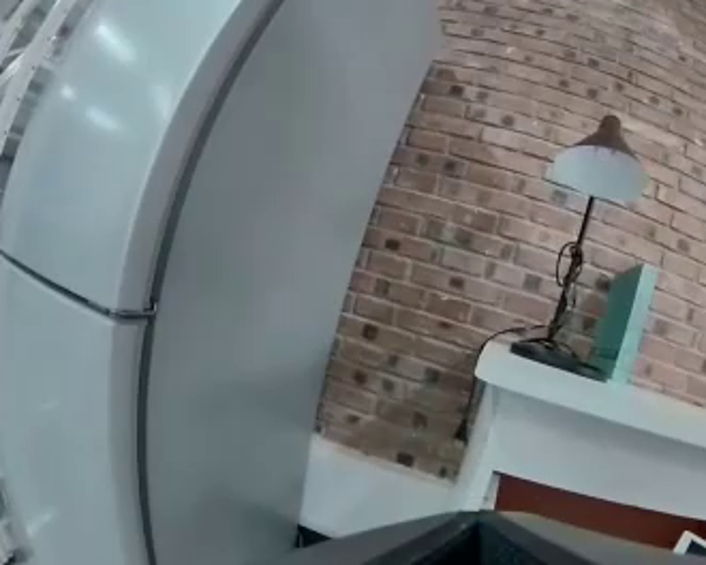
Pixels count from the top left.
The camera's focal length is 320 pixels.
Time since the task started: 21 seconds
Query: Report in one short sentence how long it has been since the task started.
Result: It has been 21 seconds since the task started.
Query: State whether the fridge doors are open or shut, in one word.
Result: Shut
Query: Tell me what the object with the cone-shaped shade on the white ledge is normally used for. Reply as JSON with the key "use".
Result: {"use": "lighting up the area around it"}
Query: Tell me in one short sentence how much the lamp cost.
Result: I can't tell the lamp's price from the photo.
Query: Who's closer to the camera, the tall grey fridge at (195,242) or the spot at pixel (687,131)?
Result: tall grey fridge at (195,242)
